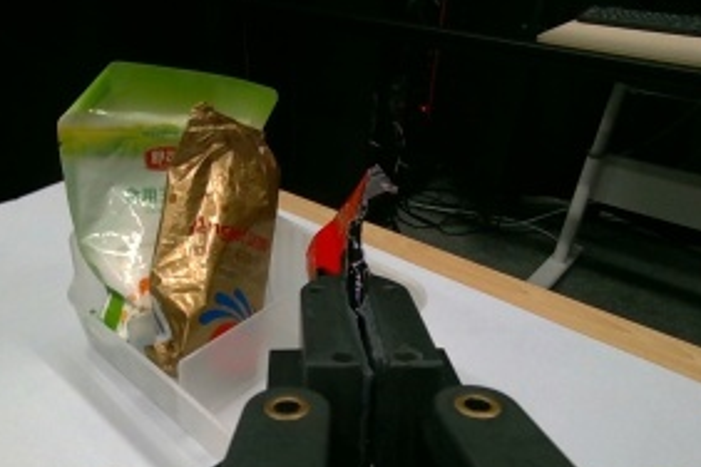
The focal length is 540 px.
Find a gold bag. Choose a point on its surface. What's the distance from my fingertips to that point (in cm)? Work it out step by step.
Where the fingertips would meet: pixel (347, 312), depth: about 11.2 cm
Gold bag: pixel (207, 276), depth: about 34.7 cm
Ahead = object depth - fingertip depth = 34.7 - 11.2 = 23.5 cm
Right of the fingertips: about -7.1 cm
Down from the fingertips: about -0.9 cm
Distance = sqrt(ahead^2 + right^2 + down^2) = sqrt(23.5^2 + (-7.1)^2 + (-0.9)^2) = 24.6 cm
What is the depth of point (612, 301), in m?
1.630
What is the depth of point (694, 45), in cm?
110.6
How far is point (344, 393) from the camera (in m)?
0.078
